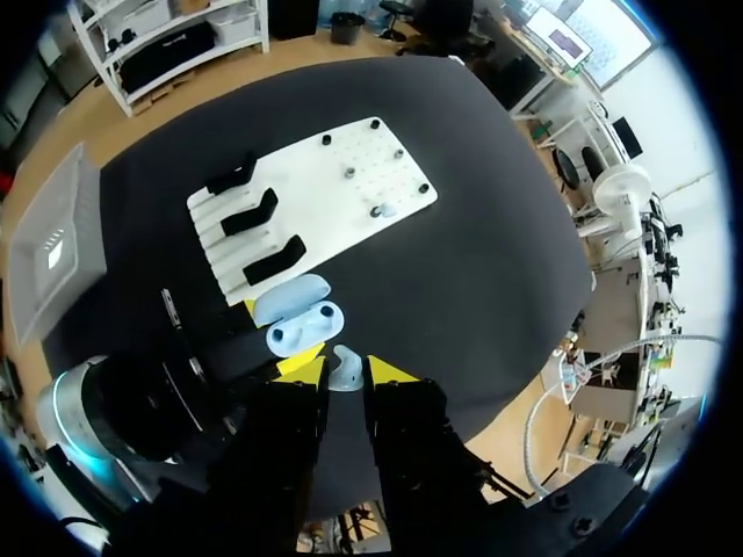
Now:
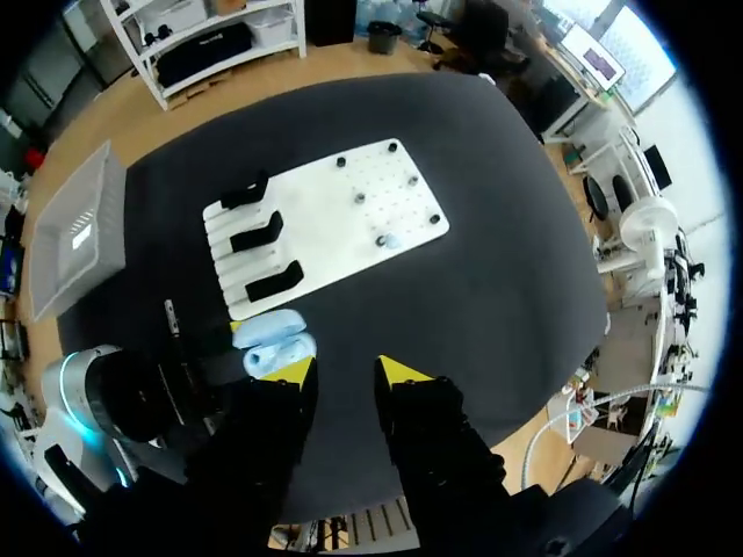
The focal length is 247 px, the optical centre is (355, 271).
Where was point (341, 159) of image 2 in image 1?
[327, 137]
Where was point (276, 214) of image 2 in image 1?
[269, 191]
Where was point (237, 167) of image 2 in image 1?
[220, 153]
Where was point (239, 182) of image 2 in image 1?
[223, 168]
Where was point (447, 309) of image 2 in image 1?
[445, 274]
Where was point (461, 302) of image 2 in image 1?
[457, 266]
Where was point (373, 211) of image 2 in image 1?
[363, 184]
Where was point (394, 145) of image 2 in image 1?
[376, 122]
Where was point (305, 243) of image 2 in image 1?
[300, 220]
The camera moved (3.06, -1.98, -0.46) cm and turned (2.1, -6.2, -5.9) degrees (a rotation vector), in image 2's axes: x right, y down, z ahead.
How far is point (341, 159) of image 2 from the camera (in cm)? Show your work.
In image 1: (327, 137)
Lens distortion: too large to triangulate
Depth by eye ≈ 29.9 cm
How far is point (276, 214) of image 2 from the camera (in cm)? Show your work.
In image 1: (269, 191)
Lens distortion: too large to triangulate
Depth by eye ≈ 25.0 cm
